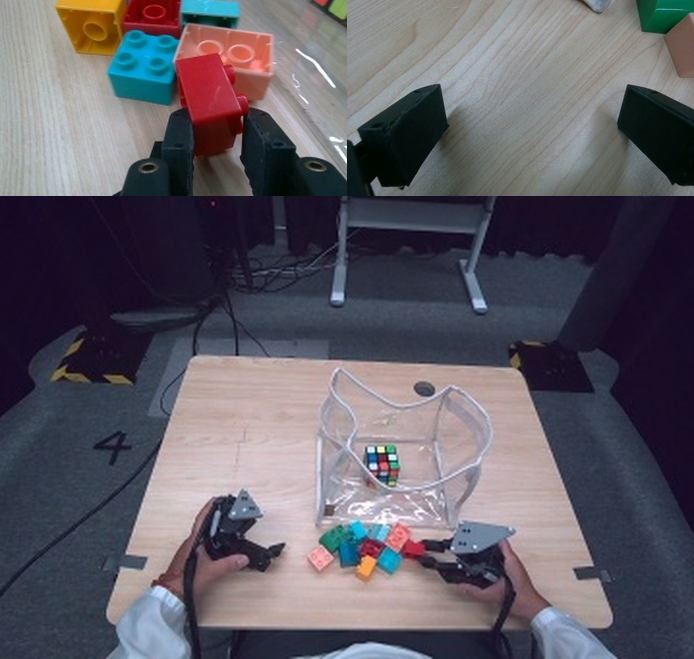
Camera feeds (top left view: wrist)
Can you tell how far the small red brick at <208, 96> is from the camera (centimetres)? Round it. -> ~8 centimetres
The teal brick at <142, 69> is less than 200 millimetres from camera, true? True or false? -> True
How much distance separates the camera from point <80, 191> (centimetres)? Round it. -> ~11 centimetres
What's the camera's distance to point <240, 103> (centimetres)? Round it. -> ~8 centimetres
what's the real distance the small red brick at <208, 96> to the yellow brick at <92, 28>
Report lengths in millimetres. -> ~93 millimetres
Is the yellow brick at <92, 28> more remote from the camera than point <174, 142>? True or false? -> True
